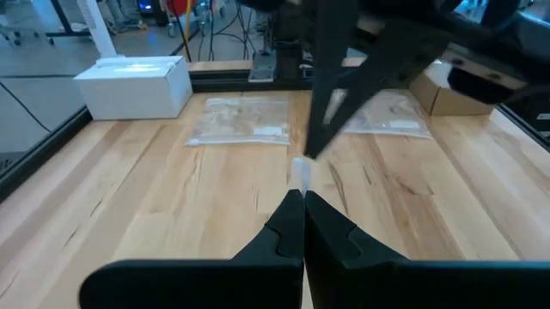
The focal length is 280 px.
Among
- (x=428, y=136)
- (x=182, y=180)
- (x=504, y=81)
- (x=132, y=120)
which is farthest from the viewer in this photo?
(x=132, y=120)

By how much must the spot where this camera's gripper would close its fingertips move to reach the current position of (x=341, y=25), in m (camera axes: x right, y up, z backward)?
(0.021, 0.082, -0.023)

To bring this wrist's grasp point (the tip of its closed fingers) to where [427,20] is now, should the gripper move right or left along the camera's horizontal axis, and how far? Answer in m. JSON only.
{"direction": "right", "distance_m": 0.065}

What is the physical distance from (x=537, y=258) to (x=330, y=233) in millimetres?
310

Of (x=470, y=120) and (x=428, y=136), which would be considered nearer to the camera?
(x=428, y=136)

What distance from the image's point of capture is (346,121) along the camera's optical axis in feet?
0.461

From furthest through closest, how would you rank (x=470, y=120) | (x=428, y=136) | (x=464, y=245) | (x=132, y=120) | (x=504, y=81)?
(x=132, y=120)
(x=470, y=120)
(x=428, y=136)
(x=464, y=245)
(x=504, y=81)

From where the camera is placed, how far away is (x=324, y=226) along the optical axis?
2.94 inches

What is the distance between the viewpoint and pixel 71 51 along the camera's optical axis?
3.216 metres

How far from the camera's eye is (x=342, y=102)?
0.462 feet

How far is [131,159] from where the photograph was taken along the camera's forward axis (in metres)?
0.407

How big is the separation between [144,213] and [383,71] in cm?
30.1

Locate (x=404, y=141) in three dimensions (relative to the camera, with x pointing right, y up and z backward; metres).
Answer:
(0.190, 0.024, -0.414)

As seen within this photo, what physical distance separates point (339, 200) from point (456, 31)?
0.223 m

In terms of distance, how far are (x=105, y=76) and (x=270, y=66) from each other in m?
0.314

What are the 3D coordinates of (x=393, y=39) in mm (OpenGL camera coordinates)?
(54, 55, -130)

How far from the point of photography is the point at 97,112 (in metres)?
0.486

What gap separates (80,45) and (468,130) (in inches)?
168.45

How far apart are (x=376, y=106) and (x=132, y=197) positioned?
413mm

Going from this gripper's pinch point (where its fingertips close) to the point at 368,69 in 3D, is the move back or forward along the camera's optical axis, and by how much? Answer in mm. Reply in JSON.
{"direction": "forward", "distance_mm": 28}

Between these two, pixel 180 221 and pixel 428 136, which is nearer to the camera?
pixel 180 221

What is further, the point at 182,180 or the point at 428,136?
the point at 428,136

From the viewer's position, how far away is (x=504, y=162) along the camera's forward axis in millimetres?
368

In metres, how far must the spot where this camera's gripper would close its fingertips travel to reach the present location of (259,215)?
0.214

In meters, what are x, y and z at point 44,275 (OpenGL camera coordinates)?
(-0.226, -0.115, -0.268)

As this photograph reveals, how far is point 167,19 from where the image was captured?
3.495m

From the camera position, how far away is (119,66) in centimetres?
48.4
